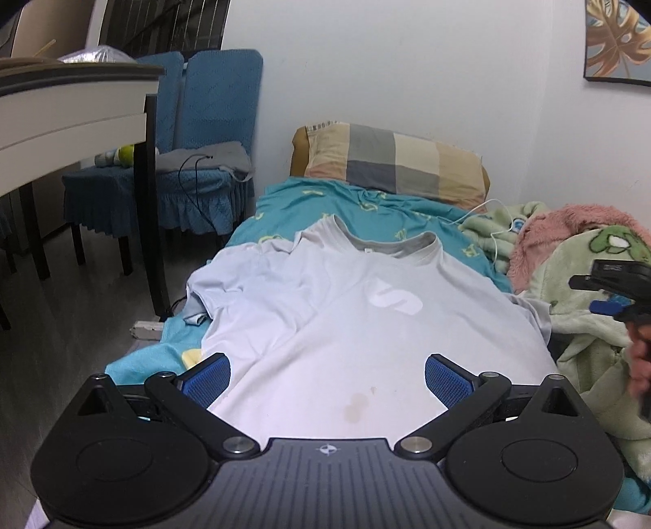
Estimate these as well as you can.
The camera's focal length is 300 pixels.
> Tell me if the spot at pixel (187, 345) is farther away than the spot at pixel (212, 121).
nope
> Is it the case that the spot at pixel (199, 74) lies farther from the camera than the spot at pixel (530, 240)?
yep
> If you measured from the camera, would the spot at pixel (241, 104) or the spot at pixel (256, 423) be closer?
the spot at pixel (256, 423)
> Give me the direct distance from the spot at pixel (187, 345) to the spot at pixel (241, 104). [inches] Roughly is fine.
about 47 inches
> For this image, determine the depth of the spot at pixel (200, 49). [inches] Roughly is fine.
about 41 inches
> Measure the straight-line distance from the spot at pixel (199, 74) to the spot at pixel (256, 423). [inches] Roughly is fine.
about 55 inches
